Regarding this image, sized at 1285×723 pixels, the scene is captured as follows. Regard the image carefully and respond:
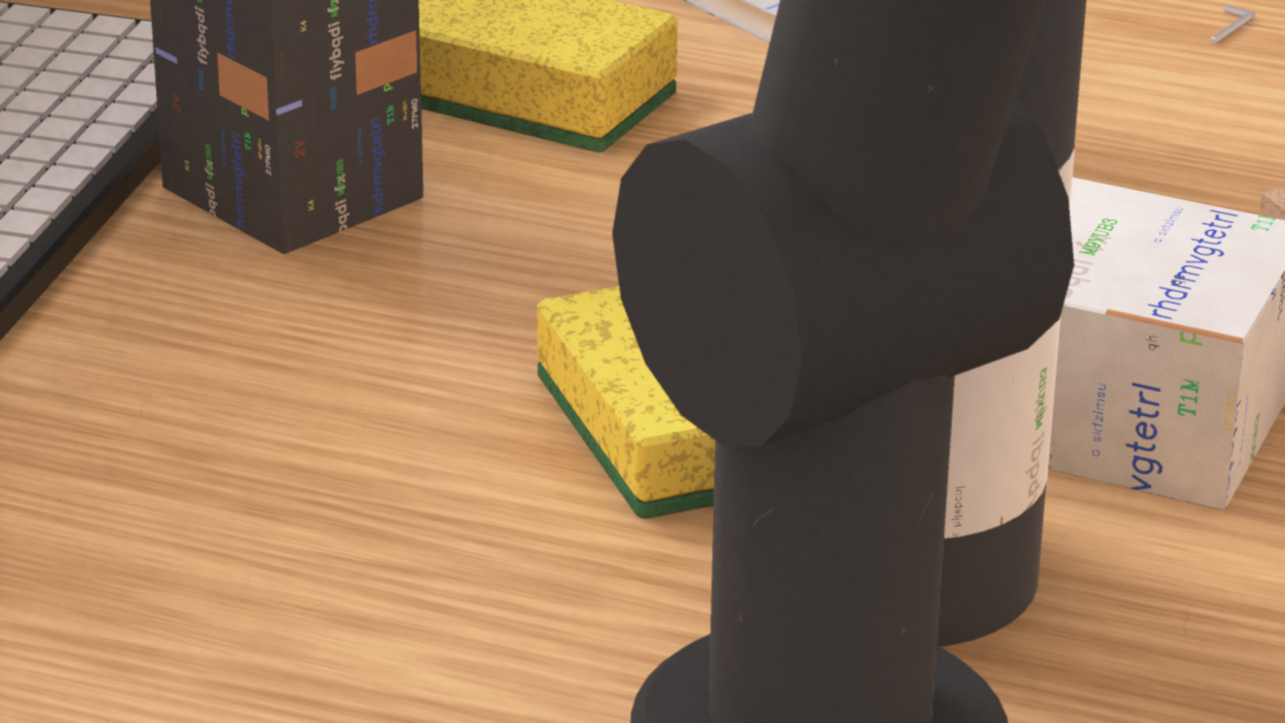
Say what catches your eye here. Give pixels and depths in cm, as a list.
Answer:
- hex key [1234, 25]: 144.2 cm

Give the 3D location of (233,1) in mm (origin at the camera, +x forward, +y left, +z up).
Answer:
(1226, 148, 130)

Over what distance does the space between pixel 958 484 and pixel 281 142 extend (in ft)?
1.108

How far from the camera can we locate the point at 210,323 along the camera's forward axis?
1.215 meters

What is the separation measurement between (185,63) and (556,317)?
200 millimetres

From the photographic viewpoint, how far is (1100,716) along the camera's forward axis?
1.014 meters

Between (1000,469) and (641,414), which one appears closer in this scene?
(1000,469)

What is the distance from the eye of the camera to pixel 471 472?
1.129 m

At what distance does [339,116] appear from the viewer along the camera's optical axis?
125.3 cm

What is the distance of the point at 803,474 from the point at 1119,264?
0.279 metres

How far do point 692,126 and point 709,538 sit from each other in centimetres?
30.3

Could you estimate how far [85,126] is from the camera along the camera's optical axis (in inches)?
52.01

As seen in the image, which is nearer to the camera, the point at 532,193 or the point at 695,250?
the point at 695,250

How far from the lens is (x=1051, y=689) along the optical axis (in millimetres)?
1026

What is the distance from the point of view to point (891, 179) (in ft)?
2.704

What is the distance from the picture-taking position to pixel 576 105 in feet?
4.365

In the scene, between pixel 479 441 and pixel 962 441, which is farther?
pixel 479 441

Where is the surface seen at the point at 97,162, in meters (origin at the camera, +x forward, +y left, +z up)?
(1.287, 0.207, 0.075)
